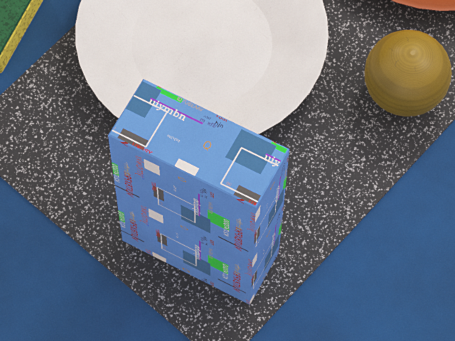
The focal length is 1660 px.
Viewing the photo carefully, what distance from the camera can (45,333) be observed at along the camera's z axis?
1042mm

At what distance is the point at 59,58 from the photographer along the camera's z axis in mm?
1118

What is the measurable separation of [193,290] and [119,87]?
14.6 centimetres

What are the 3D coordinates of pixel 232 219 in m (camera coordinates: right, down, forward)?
(0.003, 0.027, 0.934)

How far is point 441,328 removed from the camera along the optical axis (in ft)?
3.431

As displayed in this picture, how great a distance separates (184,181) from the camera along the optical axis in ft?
3.019

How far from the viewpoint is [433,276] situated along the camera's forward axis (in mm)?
1060

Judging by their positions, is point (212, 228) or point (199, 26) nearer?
point (212, 228)

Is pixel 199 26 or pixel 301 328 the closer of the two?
pixel 301 328

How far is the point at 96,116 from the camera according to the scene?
1.101 m

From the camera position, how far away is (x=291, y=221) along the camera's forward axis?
1.072 metres

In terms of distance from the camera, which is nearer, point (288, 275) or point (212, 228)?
point (212, 228)

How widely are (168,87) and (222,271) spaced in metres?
0.150

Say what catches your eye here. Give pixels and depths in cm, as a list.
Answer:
- box (198, 190): 92.1 cm

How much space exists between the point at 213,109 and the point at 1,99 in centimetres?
14.2

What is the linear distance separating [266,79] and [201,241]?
0.161 m

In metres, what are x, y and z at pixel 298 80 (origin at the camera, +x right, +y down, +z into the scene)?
(0.047, -0.059, 1.094)

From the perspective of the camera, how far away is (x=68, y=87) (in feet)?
3.641
